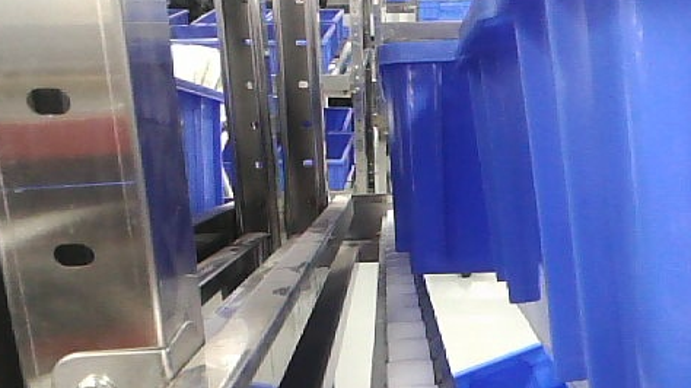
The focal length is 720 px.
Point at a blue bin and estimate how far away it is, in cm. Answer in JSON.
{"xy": [440, 212], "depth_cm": 53.5}
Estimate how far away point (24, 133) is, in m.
0.231
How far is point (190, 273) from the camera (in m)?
0.275
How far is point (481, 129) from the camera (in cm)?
41.2
